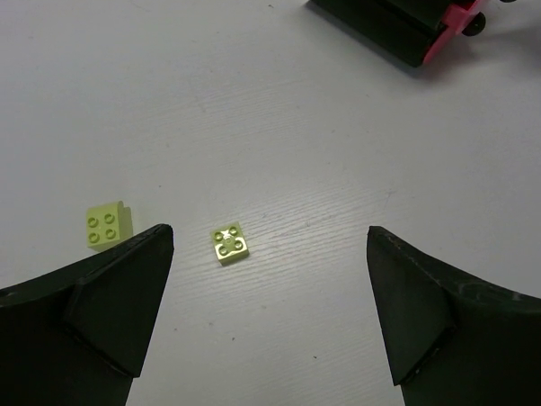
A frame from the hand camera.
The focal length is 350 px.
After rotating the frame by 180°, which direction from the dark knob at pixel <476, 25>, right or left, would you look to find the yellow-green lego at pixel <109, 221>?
right

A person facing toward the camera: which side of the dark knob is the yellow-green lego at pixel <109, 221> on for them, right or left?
right

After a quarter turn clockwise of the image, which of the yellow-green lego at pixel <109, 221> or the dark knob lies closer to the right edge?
the dark knob

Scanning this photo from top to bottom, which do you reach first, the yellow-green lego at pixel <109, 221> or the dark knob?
the dark knob

